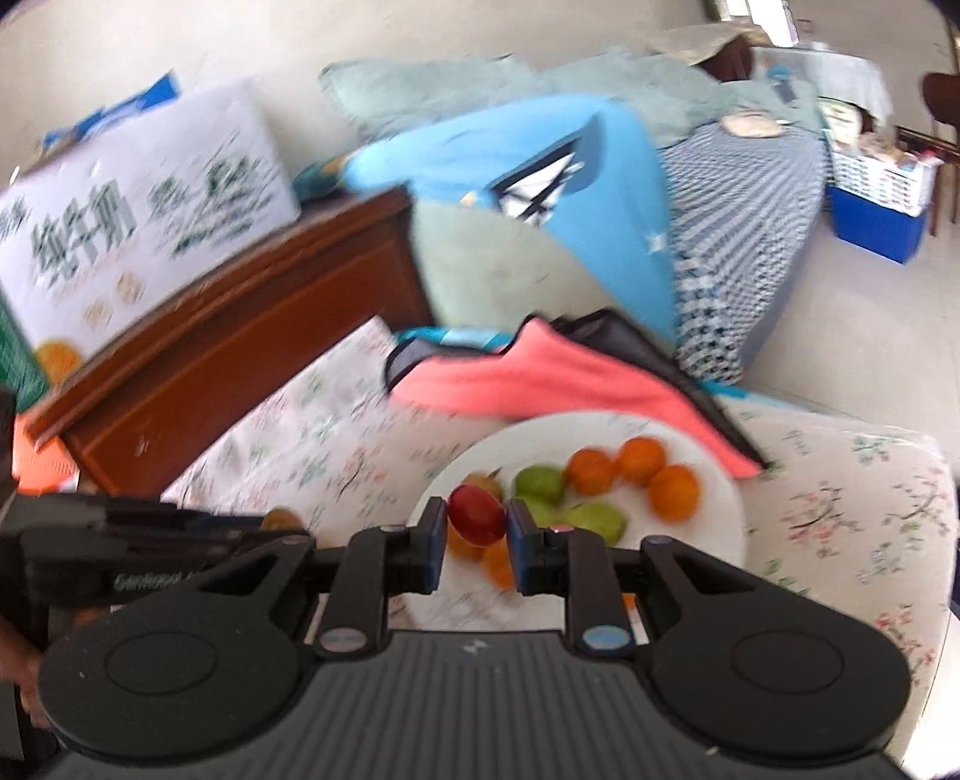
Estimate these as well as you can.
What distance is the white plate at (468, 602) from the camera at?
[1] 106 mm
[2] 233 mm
[2] 233 mm

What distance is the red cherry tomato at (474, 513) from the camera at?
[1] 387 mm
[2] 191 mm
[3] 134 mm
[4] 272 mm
[3] 134 mm

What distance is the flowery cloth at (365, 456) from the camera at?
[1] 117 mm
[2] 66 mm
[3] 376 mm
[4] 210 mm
[3] 376 mm

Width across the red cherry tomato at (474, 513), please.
16 mm

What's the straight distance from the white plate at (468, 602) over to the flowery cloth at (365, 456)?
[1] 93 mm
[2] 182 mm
[2] 182 mm

